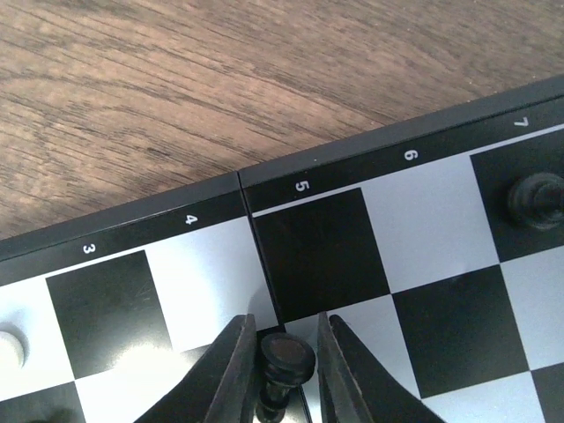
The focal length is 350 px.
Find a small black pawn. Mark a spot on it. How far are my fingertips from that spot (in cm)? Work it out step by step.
Where the fingertips would meet: at (286, 335), depth ~ 9.5 cm
Small black pawn: at (535, 198), depth ~ 8.9 cm
Forward = object depth - fingertip depth = 8.9 - 9.5 = -0.6 cm
Right of the fingertips ~ 6.5 cm
Down from the fingertips ~ -3.8 cm
Straight-line distance = sqrt(forward**2 + right**2 + down**2) = sqrt((-0.6)**2 + 6.5**2 + (-3.8)**2) = 7.6 cm
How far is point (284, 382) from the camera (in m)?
0.09
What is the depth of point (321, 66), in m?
0.11
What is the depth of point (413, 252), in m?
0.10
